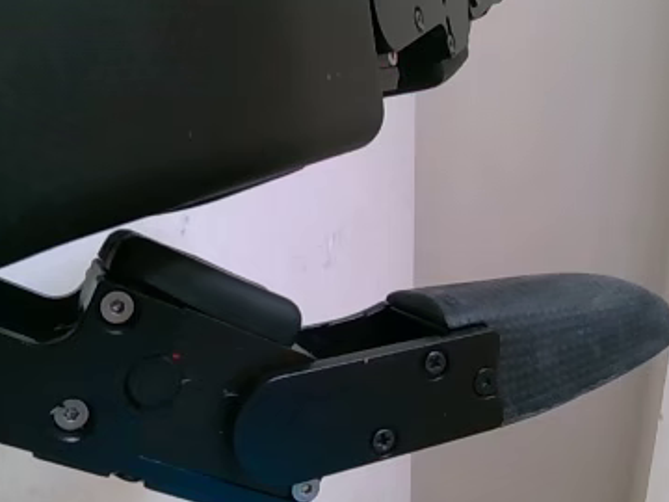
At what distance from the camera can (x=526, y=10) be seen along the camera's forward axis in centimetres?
50.9

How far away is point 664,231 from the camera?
1.724ft

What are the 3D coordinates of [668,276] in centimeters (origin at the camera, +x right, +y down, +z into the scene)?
(24.3, 1.9, 53.4)

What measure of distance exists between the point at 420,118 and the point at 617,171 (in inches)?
5.74

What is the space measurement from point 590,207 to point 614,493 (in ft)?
0.838

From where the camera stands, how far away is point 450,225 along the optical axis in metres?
0.572

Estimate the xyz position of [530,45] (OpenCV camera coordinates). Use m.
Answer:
(0.135, -0.141, 0.515)

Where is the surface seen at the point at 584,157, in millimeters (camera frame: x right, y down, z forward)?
(178, -66, 527)

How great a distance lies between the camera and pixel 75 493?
0.751ft

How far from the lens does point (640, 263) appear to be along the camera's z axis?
1.765 ft

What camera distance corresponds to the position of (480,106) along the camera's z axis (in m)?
0.538

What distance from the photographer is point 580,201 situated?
0.537 meters

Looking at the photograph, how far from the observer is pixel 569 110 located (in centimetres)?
52.1

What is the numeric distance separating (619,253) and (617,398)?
0.125 meters

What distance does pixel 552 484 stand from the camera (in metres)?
0.627
